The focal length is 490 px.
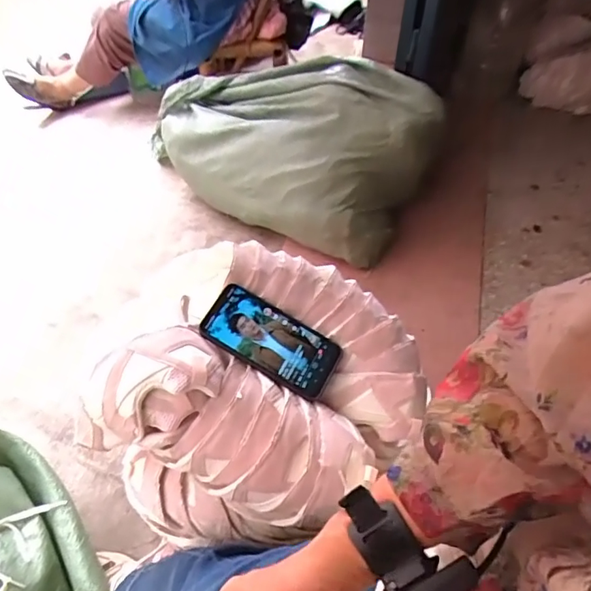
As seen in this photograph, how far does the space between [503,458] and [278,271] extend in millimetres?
391

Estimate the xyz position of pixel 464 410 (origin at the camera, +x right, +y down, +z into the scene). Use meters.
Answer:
(0.114, 0.078, 0.332)

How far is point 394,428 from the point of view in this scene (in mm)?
604

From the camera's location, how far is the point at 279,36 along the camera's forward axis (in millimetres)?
1594

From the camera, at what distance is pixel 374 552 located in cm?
31.4

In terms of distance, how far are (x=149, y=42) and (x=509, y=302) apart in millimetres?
1349

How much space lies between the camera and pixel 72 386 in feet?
3.44

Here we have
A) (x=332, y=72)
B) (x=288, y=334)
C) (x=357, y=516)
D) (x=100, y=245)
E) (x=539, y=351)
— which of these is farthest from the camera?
(x=100, y=245)

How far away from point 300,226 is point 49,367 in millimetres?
653

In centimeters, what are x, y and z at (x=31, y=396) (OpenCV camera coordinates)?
(-56.4, 21.5, 105.0)

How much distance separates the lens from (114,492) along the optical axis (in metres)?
0.91

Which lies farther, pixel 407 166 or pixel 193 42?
pixel 193 42

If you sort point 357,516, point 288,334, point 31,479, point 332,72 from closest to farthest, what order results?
point 357,516 → point 288,334 → point 31,479 → point 332,72

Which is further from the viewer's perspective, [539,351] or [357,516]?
[357,516]

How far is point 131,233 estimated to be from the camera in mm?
1341

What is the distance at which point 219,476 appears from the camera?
0.54 meters

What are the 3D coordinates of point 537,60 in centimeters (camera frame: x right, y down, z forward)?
(85.9, -83.5, 175.8)

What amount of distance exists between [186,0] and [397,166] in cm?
85.5

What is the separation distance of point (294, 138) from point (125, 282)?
0.55 meters

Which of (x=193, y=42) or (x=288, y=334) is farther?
(x=193, y=42)

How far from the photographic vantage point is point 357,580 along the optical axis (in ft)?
1.05

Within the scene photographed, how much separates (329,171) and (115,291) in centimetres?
59.9

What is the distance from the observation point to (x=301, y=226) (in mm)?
1183
